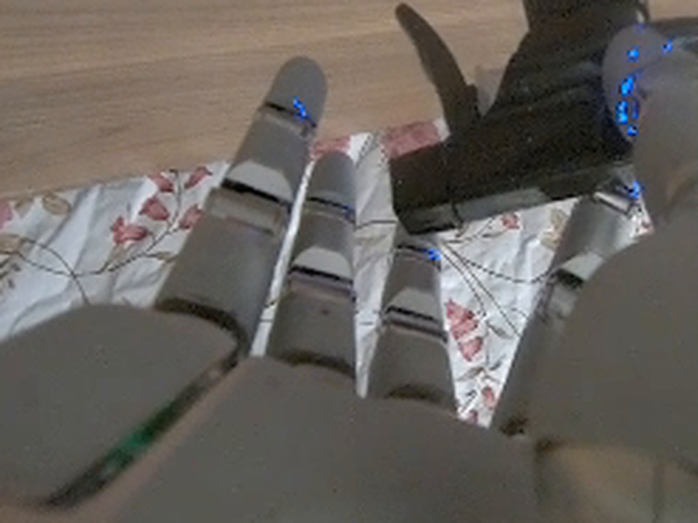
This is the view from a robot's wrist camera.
Give me the range from the camera to the surface at x=281, y=32. (Unit: cm) Just the number.
45.7
Please tell me the depth of the surface at x=368, y=210 as seen from the camera. (Unit: cm) Just the number.
62.6
Compute the norm of the vector from the surface at x=100, y=32 to the surface at x=541, y=219. (Unit: cm) Just the number.
39.8
